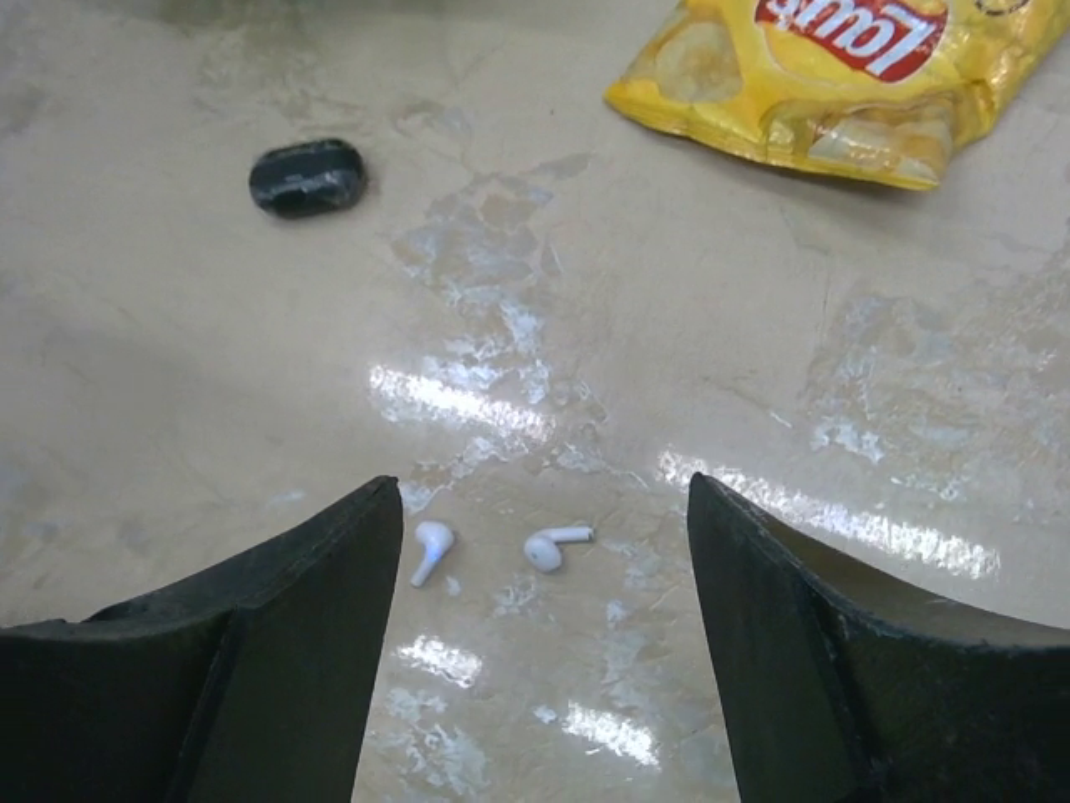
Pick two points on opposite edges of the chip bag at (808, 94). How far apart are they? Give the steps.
Real span ≈ 18.8 cm
Edges: (607, 94), (1013, 94)
Apparent span = 1013 - 607 = 406 px
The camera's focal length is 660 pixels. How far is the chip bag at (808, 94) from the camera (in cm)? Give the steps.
Distance from the camera = focal length * real span / apparent span = 660 * 18.8 / 406 = 30.6 cm
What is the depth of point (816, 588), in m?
0.082
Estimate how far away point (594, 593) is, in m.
0.293
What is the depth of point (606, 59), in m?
0.358
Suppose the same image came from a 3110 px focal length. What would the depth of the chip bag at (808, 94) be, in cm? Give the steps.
Distance from the camera = focal length * real span / apparent span = 3110 * 18.8 / 406 = 144.0 cm
